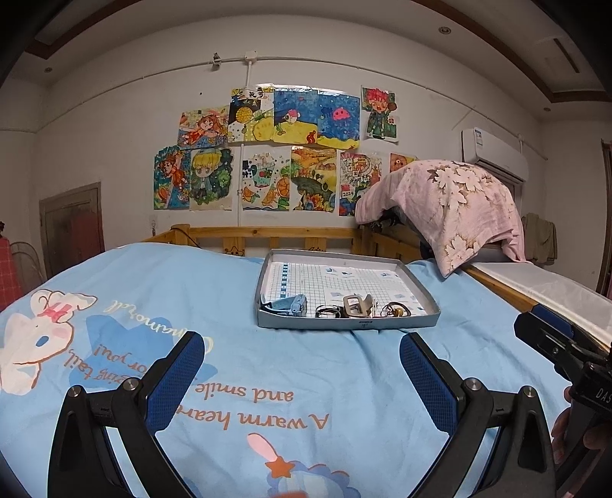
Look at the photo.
Along the camera's viewing axis, the spot at pixel (205, 179) is 1163 mm out.
The picture puts the spot at pixel (270, 380) at a depth of 266 mm.
Of the spot at pixel (291, 258) and the spot at pixel (340, 411), the one in front from the camera's view is the spot at pixel (340, 411).
The spot at pixel (270, 380) lies at a distance from the spot at pixel (152, 173) of about 1377 mm.
Between the spot at pixel (152, 173) and the spot at pixel (225, 426), the one that lies farther from the camera is the spot at pixel (152, 173).
